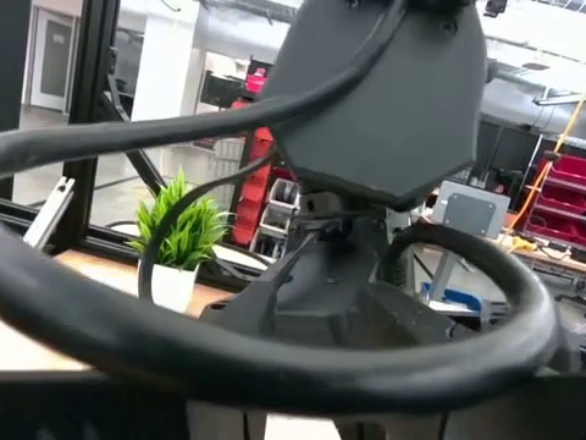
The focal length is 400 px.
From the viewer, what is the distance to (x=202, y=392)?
0.04 metres

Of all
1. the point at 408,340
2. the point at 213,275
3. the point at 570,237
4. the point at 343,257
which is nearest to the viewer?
the point at 408,340

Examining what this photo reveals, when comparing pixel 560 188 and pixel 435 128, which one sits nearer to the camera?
pixel 435 128

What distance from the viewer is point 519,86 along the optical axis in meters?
4.13

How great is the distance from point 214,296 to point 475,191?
1801mm

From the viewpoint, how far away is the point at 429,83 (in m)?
0.11

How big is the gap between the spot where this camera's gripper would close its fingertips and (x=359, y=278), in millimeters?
43

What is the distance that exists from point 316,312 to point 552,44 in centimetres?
460.2

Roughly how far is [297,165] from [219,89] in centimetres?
450.9

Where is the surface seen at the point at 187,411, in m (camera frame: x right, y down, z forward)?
(-0.010, 0.018, 0.036)

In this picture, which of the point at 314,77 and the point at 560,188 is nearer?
the point at 314,77

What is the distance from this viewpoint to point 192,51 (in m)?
4.21

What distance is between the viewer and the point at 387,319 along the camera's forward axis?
0.08m

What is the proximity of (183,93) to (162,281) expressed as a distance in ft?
13.68

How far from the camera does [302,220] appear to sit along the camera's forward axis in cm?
18.6

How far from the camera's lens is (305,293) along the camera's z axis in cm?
14.5

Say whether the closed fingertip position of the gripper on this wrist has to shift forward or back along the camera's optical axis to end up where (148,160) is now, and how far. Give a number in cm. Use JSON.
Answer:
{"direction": "forward", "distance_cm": 44.3}

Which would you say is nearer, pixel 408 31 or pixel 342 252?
pixel 408 31

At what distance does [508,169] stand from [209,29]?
132.81 inches

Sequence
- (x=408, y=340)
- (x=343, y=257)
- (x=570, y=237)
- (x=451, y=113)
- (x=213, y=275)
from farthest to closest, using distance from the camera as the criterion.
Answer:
1. (x=570, y=237)
2. (x=213, y=275)
3. (x=343, y=257)
4. (x=451, y=113)
5. (x=408, y=340)

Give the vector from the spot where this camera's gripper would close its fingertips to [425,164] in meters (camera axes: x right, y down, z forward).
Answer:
(0.030, -0.035, 0.004)

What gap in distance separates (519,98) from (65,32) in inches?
178.40

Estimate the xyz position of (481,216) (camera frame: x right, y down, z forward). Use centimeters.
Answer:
(94.8, -1.6, 202.2)

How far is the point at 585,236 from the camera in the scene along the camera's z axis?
3592 mm

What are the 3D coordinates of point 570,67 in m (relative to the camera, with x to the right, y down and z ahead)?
(2.730, -1.497, 3.967)

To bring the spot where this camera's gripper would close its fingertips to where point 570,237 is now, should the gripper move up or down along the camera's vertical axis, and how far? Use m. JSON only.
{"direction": "down", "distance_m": 0.138}

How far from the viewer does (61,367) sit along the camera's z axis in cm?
35.2
